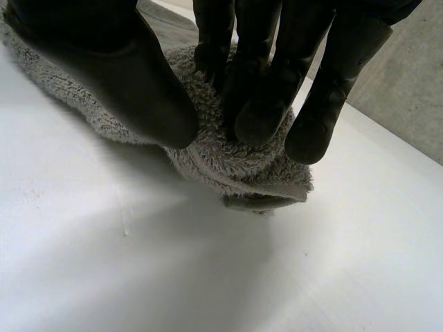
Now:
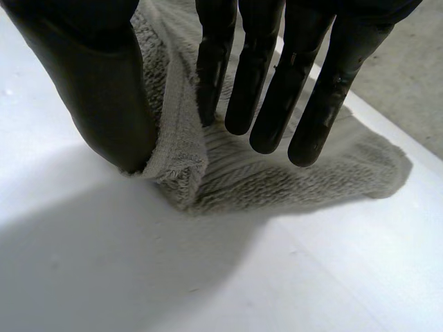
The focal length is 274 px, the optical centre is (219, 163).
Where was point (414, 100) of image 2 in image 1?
out of view
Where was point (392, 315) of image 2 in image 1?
out of view
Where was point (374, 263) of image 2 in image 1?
out of view
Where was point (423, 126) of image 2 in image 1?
out of view
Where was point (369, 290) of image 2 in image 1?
out of view
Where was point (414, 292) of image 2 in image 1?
out of view
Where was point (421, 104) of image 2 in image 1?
out of view
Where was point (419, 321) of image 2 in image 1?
out of view
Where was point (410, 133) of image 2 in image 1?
out of view
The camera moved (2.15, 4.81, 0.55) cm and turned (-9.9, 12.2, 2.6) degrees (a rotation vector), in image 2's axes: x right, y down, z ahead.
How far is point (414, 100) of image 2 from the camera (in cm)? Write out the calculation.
Same point in image 1: out of view, so can't triangulate
Depth: about 54.1 cm
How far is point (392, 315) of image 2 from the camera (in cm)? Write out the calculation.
Same point in image 1: out of view, so can't triangulate
Depth: about 14.6 cm
